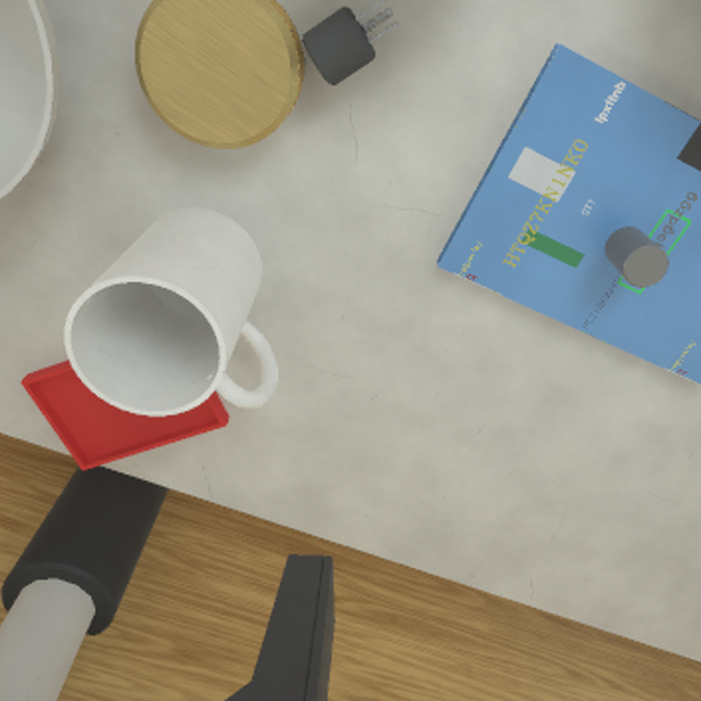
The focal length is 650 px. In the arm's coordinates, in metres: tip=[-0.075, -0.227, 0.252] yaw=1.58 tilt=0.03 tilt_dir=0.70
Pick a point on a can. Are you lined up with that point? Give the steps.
Can: pixel (219, 60)
Spot straight below the gripper: (428, 193)
Offset right in the picture ≈ -0.113 m
Offset up in the picture ≈ 0.079 m
Picture right, in the arm's axes = (cos(yaw), sin(yaw)) = (cos(1.58), sin(1.58)) = (-0.009, 1.000)
Picture up, in the arm's axes = (-sin(yaw), cos(yaw)) = (-1.000, -0.009)
Move = offset right × picture right + offset up × picture up = -0.113 × (-0.009, 1.000) + 0.079 × (-1.000, -0.009) = (-0.078, -0.114) m
Goal = tip + move = (-0.075, -0.227) + (-0.078, -0.114) = (-0.153, -0.341) m
Distance to move = √((-0.078)² + (-0.114)²) = 0.138 m
Lined up (within 0.02 m)? 0.138 ≥ 0.02, so no
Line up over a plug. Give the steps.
Plug: pixel (344, 42)
Spot straight below the gripper: (428, 193)
Offset right in the picture ≈ -0.049 m
Offset up in the picture ≈ 0.088 m
Picture right, in the arm's axes = (cos(yaw), sin(yaw)) = (cos(1.58), sin(1.58)) = (-0.009, 1.000)
Picture up, in the arm's axes = (-sin(yaw), cos(yaw)) = (-1.000, -0.009)
Move = offset right × picture right + offset up × picture up = -0.049 × (-0.009, 1.000) + 0.088 × (-1.000, -0.009) = (-0.088, -0.050) m
Goal = tip + move = (-0.075, -0.227) + (-0.088, -0.050) = (-0.163, -0.277) m
Distance to move = √((-0.088)² + (-0.050)²) = 0.101 m
Already lined up (within 0.02 m)? 0.101 ≥ 0.02, so no
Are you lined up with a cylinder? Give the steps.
Cylinder: pixel (636, 257)
Spot straight below the gripper: (428, 193)
Offset right in the picture ≈ 0.116 m
Offset up in the picture ≈ -0.023 m
Picture right, in the arm's axes = (cos(yaw), sin(yaw)) = (cos(1.58), sin(1.58)) = (-0.009, 1.000)
Picture up, in the arm's axes = (-sin(yaw), cos(yaw)) = (-1.000, -0.009)
Move = offset right × picture right + offset up × picture up = 0.116 × (-0.009, 1.000) + (-0.023) × (-1.000, -0.009) = (0.022, 0.116) m
Goal = tip + move = (-0.075, -0.227) + (0.022, 0.116) = (-0.053, -0.111) m
Distance to move = √(0.022² + 0.116²) = 0.118 m
Lined up (within 0.02 m)? 0.118 ≥ 0.02, so no
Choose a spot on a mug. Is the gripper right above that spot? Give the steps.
Mug: pixel (165, 332)
Spot straight below the gripper: (428, 193)
Offset right in the picture ≈ -0.163 m
Offset up in the picture ≈ -0.081 m
Picture right, in the arm's axes = (cos(yaw), sin(yaw)) = (cos(1.58), sin(1.58)) = (-0.009, 1.000)
Picture up, in the arm's axes = (-sin(yaw), cos(yaw)) = (-1.000, -0.009)
Move = offset right × picture right + offset up × picture up = -0.163 × (-0.009, 1.000) + (-0.081) × (-1.000, -0.009) = (0.082, -0.162) m
Goal = tip + move = (-0.075, -0.227) + (0.082, -0.162) = (0.007, -0.389) m
Distance to move = √(0.082² + (-0.162)²) = 0.182 m
Lined up (within 0.02 m)? 0.182 ≥ 0.02, so no
